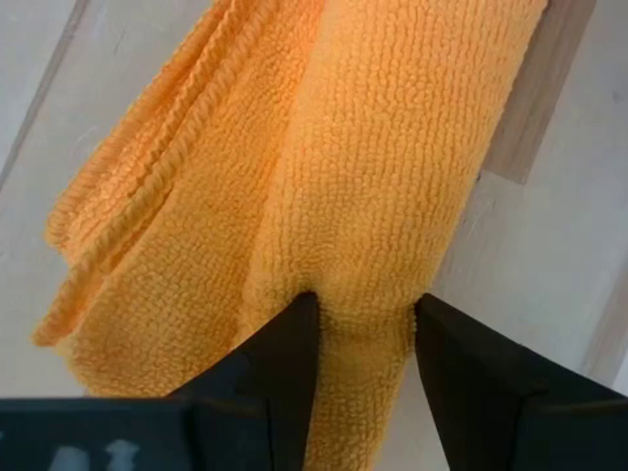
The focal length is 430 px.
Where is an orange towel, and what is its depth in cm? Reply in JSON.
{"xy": [274, 182], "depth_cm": 10.6}
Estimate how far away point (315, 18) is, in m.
0.113
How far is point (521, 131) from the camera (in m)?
0.115
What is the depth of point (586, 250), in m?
0.116
